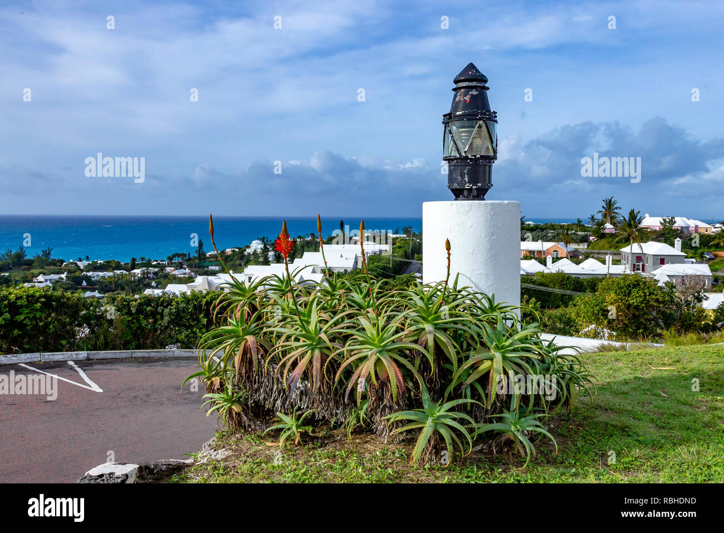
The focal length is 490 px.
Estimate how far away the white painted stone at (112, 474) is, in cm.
343.9
